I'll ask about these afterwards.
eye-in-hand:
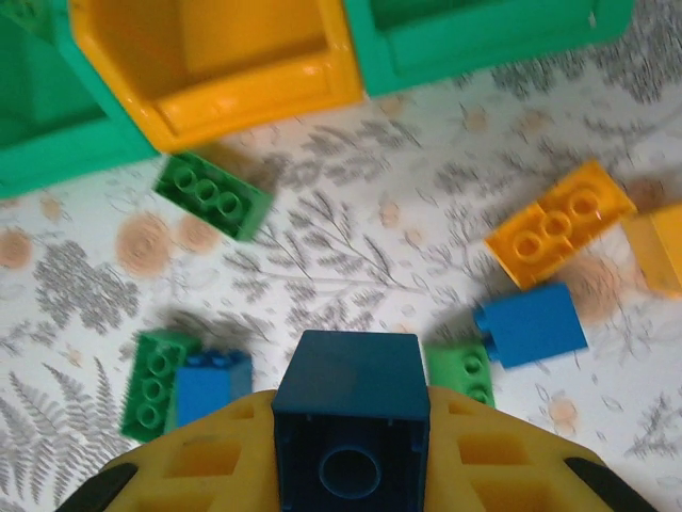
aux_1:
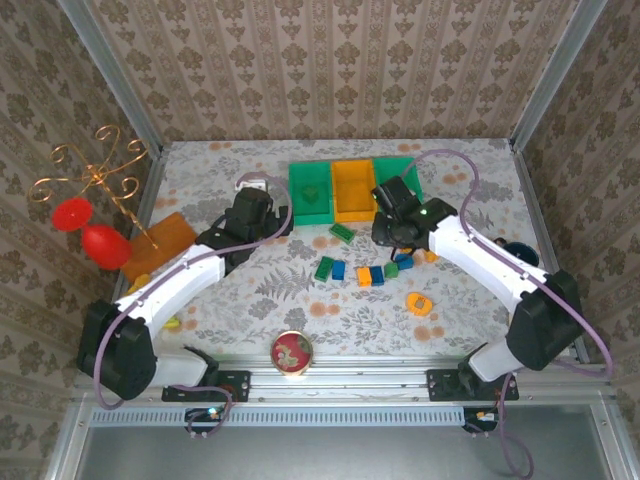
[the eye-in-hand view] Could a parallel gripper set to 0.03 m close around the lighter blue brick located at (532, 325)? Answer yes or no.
No.
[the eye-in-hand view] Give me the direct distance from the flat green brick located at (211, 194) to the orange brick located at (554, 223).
0.185 m.
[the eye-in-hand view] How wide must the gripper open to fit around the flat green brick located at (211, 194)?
0.031 m.
